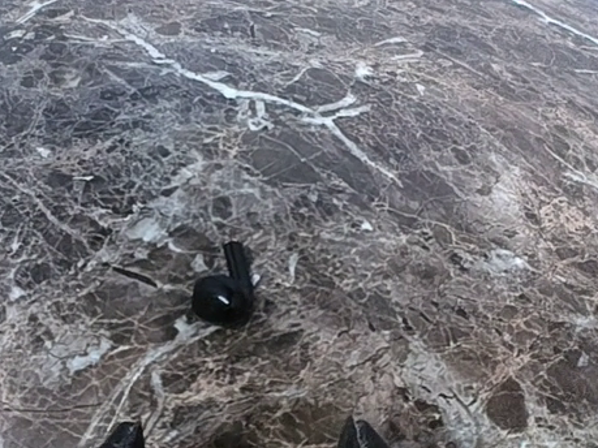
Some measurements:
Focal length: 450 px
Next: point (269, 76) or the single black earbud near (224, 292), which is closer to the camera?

The single black earbud near (224, 292).

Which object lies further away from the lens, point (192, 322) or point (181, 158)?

Point (181, 158).

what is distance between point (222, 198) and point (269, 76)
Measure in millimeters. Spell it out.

Eighty-one millimetres.

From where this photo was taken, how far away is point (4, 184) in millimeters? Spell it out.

One hundred fifty-seven millimetres.

